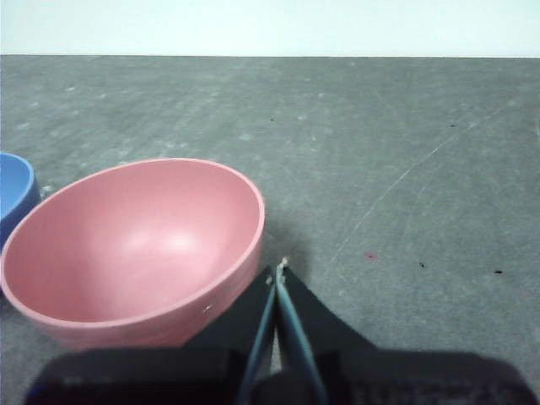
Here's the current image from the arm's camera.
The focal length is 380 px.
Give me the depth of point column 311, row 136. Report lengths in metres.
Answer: approx. 0.468 metres
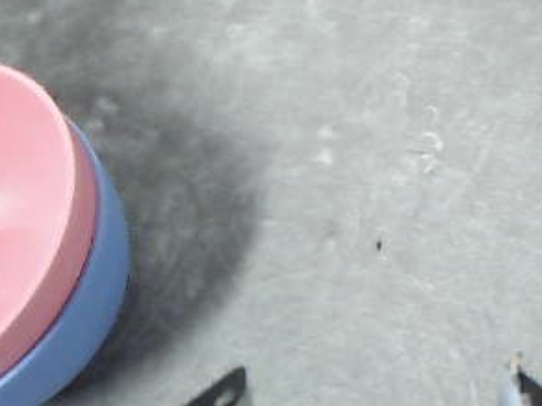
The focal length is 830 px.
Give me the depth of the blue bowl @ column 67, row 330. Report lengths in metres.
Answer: approx. 0.306 metres
